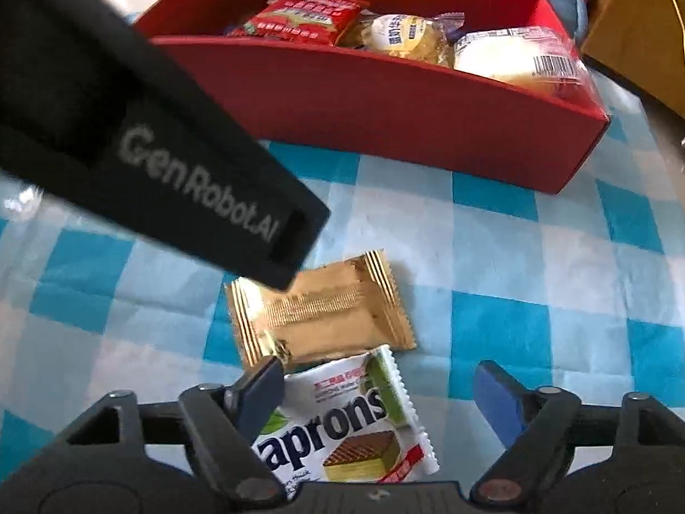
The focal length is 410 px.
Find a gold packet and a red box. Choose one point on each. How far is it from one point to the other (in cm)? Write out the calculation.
Gold packet: pixel (338, 310), depth ≈ 18.3 cm
Red box: pixel (329, 97), depth ≈ 20.9 cm
Offset across the image ≈ 11.2 cm
Depth offset = 20.9 - 18.3 = 2.6 cm
Total distance = √(offset across the image² + depth offset²) = √(11.2² + 2.6²) = 11.5 cm
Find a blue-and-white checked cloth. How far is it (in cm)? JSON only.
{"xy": [581, 289], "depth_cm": 22.1}
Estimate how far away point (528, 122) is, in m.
0.207
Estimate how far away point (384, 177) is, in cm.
23.6
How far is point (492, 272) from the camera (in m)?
0.216
